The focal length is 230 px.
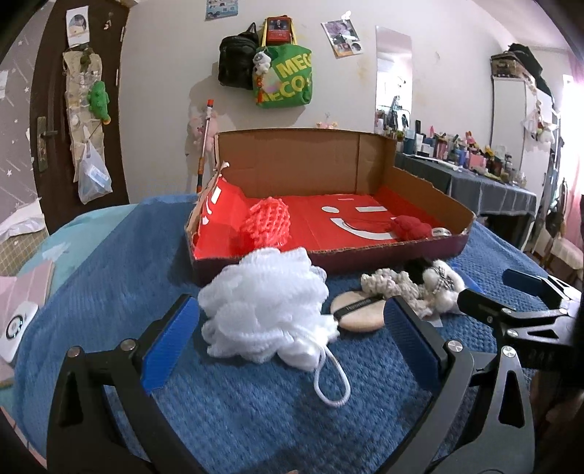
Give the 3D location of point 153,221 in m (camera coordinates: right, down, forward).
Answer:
(-0.240, -0.020, 0.345)

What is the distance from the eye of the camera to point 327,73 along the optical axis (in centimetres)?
111.7

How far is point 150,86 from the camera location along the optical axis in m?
1.01

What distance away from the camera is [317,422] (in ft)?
0.34

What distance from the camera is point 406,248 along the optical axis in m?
0.22

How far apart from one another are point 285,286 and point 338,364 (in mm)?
70

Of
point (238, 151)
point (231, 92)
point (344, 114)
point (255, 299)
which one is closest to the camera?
point (255, 299)

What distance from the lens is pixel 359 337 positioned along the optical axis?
165 millimetres

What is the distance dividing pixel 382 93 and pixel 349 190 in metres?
1.21

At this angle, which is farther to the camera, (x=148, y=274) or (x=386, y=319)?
(x=148, y=274)

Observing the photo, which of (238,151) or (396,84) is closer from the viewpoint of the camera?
(238,151)

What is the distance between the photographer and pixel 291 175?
43.7 cm

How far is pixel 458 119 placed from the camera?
1272 millimetres

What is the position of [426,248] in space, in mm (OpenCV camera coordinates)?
(164, 19, 233)

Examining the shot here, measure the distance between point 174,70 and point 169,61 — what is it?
0.09 metres

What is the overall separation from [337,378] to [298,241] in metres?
0.18

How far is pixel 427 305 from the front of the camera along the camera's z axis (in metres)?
0.17
